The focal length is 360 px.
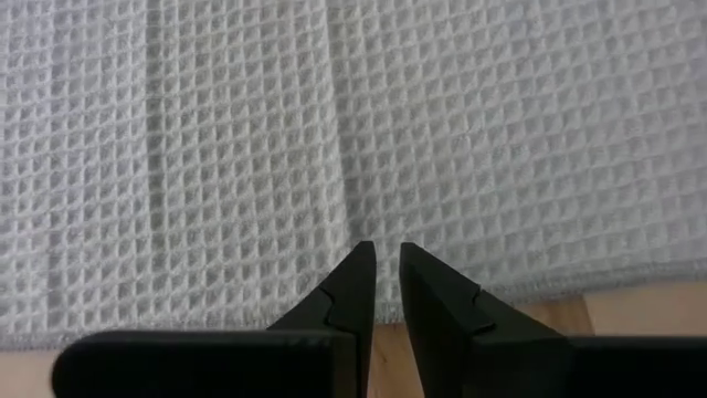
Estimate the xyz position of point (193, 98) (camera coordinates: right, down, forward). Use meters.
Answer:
(-0.067, -0.043, 0.147)

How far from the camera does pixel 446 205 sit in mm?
135

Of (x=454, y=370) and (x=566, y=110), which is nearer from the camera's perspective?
(x=454, y=370)

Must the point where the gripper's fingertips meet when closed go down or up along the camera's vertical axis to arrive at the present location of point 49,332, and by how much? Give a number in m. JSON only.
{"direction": "down", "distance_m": 0.030}

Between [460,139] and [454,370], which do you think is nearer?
[454,370]

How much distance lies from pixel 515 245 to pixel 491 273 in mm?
14

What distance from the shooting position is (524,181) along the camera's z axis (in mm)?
134

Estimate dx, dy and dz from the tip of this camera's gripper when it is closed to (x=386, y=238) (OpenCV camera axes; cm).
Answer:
(0.1, -0.6, 2.4)

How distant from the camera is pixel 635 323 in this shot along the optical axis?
12.5 cm

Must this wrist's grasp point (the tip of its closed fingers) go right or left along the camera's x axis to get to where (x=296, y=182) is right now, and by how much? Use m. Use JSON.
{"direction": "left", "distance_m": 0.033}

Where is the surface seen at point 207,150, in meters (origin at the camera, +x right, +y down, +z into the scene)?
(-0.060, -0.021, 0.143)

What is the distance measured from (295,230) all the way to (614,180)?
12.1 centimetres

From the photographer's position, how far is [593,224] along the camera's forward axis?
0.427ft

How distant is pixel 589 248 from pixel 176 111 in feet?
0.554

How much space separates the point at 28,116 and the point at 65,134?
0.020 m

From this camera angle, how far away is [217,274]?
13.4cm

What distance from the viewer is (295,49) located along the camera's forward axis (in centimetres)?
14.7

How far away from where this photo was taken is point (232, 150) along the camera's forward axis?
0.142 meters

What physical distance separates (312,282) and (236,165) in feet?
0.179

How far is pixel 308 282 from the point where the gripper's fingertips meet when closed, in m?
0.037

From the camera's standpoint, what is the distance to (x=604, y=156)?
134mm

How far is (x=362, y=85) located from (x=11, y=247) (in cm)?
15.3

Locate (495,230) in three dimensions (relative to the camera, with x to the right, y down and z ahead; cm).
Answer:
(5.1, 1.0, 13.1)

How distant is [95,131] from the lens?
0.146 metres
